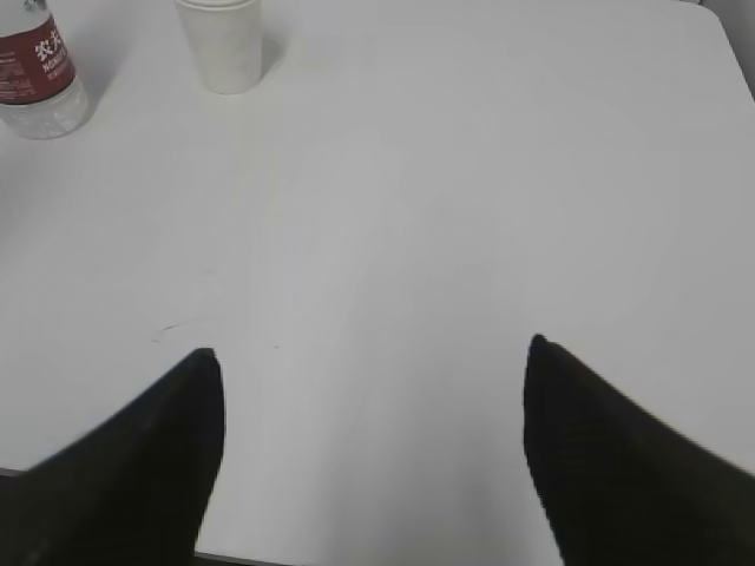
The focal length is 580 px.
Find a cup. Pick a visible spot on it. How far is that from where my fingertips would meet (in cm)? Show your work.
Where the fingertips would meet: pixel (374, 382), depth ~ 12.1 cm
Cup: pixel (224, 45), depth ~ 46.0 cm
Ahead = object depth - fingertip depth = 46.0 - 12.1 = 33.9 cm
Right of the fingertips ~ -12.2 cm
Down from the fingertips ~ -19.6 cm
Distance = sqrt(ahead**2 + right**2 + down**2) = sqrt(33.9**2 + (-12.2)**2 + (-19.6)**2) = 41.0 cm
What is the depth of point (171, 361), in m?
0.357
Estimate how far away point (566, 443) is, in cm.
9.9
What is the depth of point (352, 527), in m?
0.307
